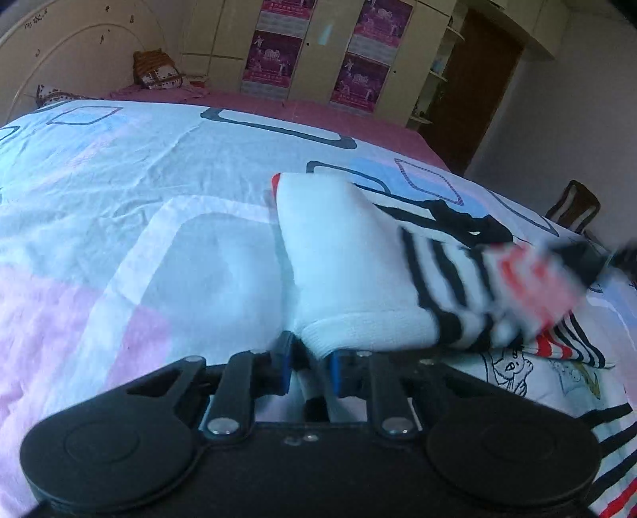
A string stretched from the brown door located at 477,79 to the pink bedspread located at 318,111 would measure 228.1cm.
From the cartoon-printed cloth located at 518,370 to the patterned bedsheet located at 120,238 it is 31.6cm.
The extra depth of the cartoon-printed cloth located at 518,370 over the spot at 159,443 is 13.9cm.
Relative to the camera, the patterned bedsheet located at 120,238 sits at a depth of 17.5cm.
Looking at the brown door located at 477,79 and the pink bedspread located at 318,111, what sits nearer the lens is the pink bedspread.
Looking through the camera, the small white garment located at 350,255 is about 17.9cm away.
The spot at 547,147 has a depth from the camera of 205.7cm.
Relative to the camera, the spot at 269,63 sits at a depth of 195.5cm.
